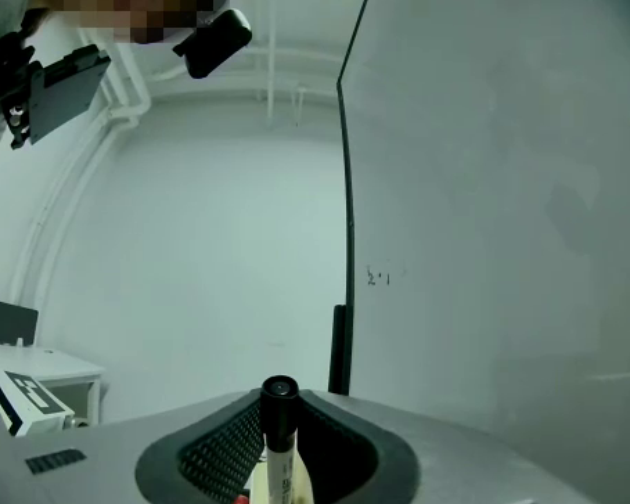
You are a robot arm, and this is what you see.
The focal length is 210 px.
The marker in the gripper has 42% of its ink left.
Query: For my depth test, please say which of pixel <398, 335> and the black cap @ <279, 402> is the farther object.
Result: pixel <398, 335>
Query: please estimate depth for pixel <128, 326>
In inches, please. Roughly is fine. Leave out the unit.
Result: 40
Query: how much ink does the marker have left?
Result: 42%
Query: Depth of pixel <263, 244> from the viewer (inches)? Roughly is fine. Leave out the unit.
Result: 56
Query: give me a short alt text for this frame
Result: A robot gripper holds a marker upright in a pale room with pipes along the wall and ceiling.
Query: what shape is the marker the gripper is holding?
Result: a slim cylinder
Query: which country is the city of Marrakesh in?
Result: Marrakesh is in Morocco.
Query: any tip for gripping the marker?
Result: hold the barrel firmly, but don't crush it
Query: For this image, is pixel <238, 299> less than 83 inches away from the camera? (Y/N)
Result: Y
